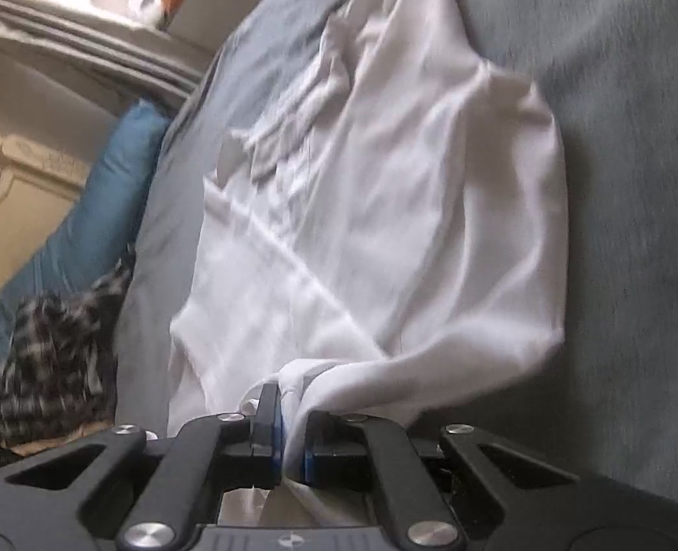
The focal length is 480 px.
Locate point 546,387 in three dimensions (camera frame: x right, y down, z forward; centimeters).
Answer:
(7.6, 4.0, 16.2)

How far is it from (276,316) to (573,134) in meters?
0.223

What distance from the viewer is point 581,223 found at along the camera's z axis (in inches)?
6.80

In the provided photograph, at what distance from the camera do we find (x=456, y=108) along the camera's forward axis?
0.222m

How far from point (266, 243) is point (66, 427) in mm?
563

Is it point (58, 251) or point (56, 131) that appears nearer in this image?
point (58, 251)

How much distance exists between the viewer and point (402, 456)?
0.081 m

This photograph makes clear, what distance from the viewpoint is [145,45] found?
157.4 cm

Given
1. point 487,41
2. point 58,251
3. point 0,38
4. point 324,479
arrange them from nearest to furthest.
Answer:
point 324,479 < point 487,41 < point 58,251 < point 0,38

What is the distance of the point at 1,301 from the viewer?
1057mm

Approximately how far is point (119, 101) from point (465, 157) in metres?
1.753

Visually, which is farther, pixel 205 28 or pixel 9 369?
pixel 205 28

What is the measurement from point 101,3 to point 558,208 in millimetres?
2247

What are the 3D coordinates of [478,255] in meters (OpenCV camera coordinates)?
(0.058, -0.008, 0.194)

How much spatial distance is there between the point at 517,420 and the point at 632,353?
4.8cm

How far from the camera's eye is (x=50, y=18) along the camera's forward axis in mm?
1359

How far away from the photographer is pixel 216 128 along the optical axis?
725 millimetres

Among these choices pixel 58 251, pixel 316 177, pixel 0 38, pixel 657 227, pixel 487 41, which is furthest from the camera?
pixel 0 38

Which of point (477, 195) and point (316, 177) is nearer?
point (477, 195)

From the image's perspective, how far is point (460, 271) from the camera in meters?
0.202

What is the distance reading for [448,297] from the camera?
0.683ft

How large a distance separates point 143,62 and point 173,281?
1.296 metres

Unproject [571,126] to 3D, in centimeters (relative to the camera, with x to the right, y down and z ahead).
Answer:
(10.3, -6.5, 18.9)
